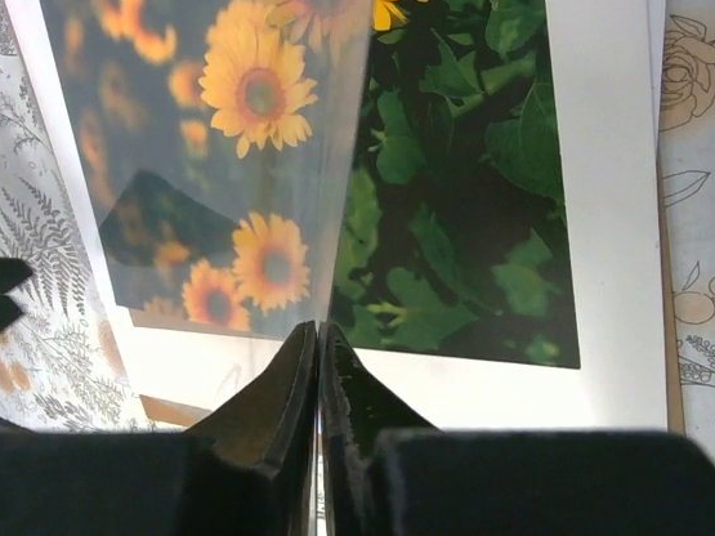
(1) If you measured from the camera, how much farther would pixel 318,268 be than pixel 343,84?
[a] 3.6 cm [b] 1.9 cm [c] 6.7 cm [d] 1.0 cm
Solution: a
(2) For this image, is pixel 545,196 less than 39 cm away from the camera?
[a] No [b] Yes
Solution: b
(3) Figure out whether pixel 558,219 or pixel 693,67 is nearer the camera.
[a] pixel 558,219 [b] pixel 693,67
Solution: b
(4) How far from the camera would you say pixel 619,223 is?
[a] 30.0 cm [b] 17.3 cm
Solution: b
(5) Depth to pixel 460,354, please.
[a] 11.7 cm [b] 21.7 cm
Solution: b
